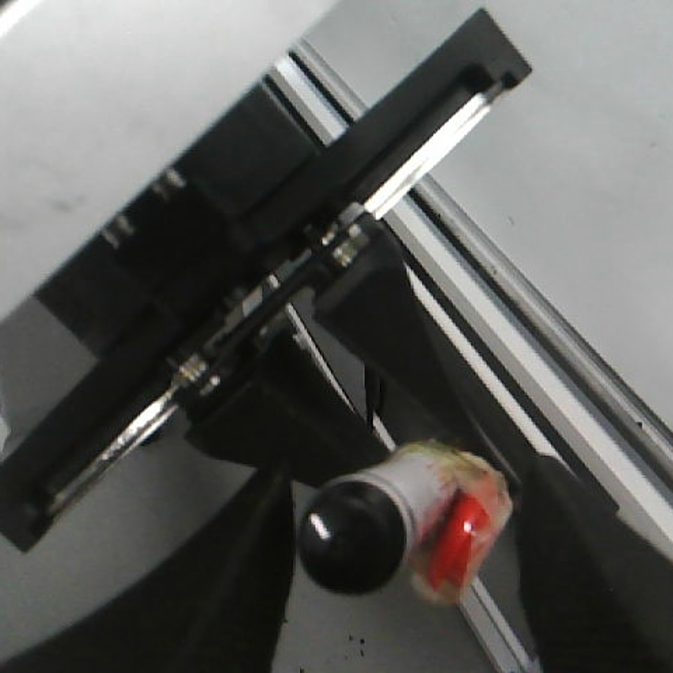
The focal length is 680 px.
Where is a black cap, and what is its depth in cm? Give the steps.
Position in the image: (352, 536)
Edges: (351, 481), (351, 592)
Size in the image = 592 − 481 = 111 px
True size ≈ 1.5 cm
Depth = focal length × true size ÷ size in the image = 680 × 1.5 ÷ 111 = 9.2 cm
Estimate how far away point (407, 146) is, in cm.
15.8
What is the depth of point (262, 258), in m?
0.144
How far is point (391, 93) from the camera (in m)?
0.155
